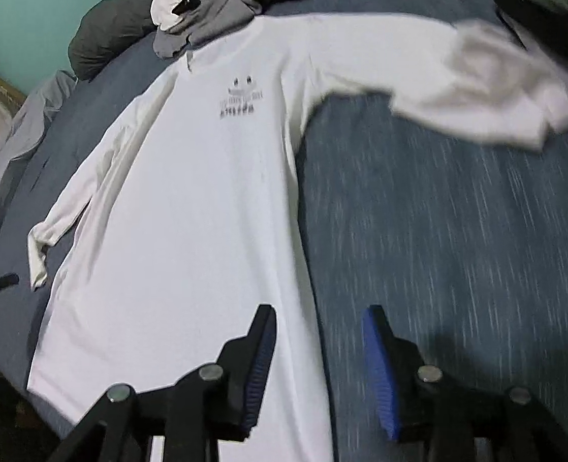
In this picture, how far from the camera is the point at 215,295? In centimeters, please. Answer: approx. 26.0 centimeters
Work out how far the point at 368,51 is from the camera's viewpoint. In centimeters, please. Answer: approx. 29.9 centimeters
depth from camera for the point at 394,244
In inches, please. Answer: approx. 8.0 inches
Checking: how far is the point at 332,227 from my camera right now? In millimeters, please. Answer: approx. 232 millimeters
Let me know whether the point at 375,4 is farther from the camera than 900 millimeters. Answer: nope
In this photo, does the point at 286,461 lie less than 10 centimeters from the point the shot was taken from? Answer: nope
